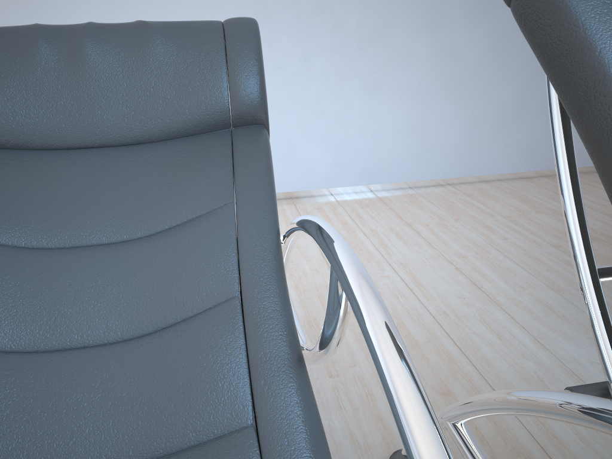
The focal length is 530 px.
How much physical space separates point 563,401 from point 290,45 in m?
2.63

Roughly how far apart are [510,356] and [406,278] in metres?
0.58

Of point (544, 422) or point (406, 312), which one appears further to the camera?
point (406, 312)

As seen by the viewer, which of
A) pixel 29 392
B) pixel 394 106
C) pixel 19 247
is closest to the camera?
pixel 29 392

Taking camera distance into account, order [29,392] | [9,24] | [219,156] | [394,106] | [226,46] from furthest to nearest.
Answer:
[394,106] → [9,24] → [226,46] → [219,156] → [29,392]

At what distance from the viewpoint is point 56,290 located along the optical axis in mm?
869

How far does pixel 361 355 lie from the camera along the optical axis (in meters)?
1.59

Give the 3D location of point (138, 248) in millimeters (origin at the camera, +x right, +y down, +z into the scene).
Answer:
(-293, 33, 929)

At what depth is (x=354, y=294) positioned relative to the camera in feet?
1.76

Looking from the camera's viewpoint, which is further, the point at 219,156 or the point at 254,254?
the point at 219,156

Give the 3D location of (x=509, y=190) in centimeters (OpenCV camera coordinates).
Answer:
(121, -23, 316)

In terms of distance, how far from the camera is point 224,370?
774mm

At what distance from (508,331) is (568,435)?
466 millimetres

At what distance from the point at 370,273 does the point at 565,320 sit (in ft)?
2.37

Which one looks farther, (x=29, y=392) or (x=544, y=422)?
(x=544, y=422)

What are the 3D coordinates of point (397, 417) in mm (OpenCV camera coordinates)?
(73, 149, 420)

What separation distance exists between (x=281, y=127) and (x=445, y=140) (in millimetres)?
1012

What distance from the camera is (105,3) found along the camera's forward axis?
105 inches

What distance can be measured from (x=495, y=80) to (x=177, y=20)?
185 centimetres

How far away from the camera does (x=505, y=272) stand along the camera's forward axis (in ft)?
6.89

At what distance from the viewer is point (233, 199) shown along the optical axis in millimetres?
973

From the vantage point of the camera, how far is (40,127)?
3.53 feet

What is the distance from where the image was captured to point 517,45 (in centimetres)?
311
